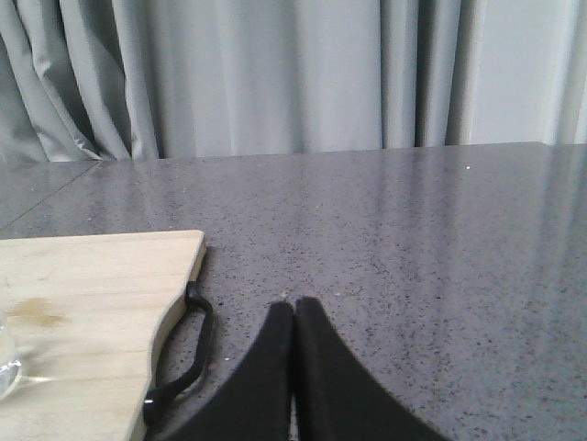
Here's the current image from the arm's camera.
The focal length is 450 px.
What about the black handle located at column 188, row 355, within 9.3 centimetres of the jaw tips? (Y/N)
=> N
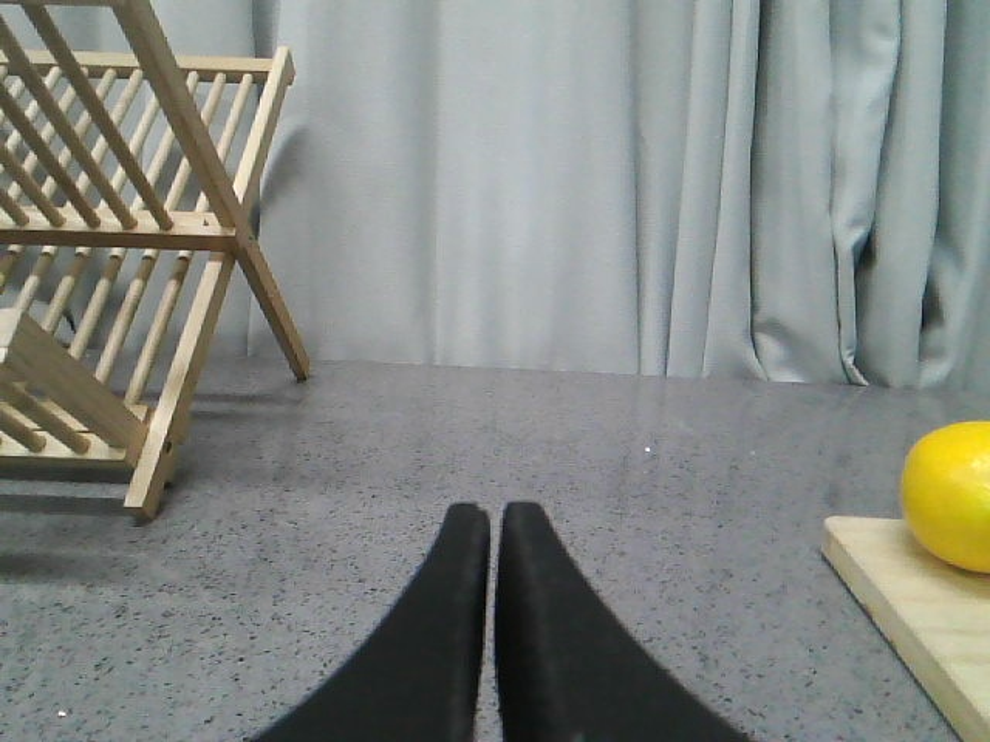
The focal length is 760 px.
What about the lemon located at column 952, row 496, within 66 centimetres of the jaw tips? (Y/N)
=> Y
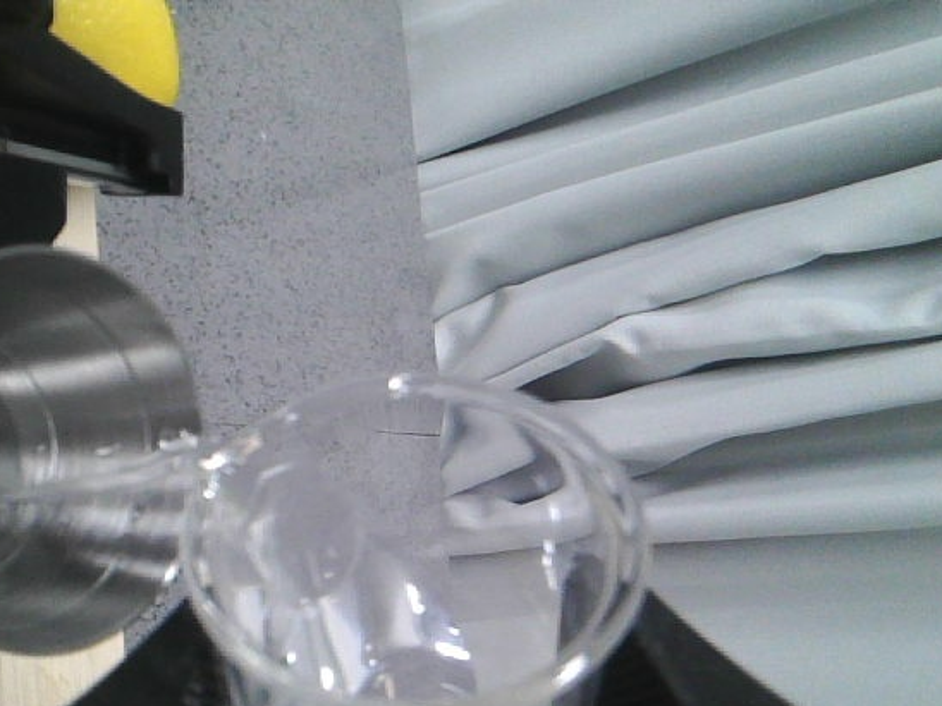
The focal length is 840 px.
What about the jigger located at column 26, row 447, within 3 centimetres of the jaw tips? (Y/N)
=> N
